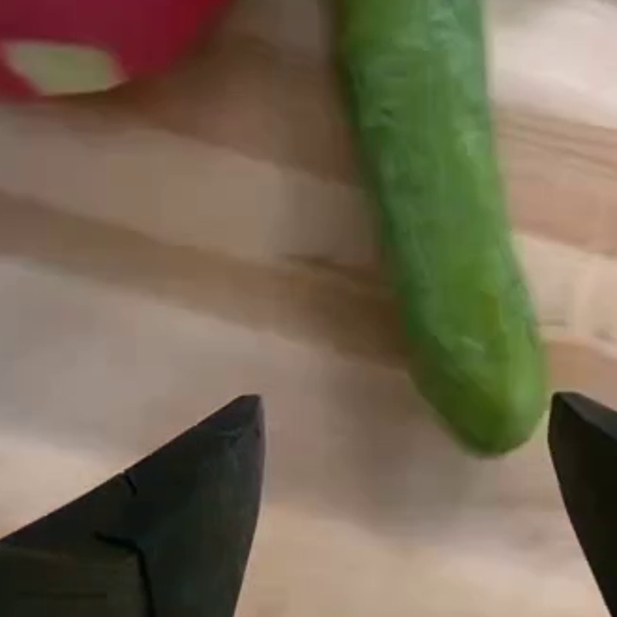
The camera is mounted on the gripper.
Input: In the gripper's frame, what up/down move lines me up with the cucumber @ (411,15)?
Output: 71 millimetres up.
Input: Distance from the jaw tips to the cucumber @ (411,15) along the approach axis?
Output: Roughly 59 millimetres.
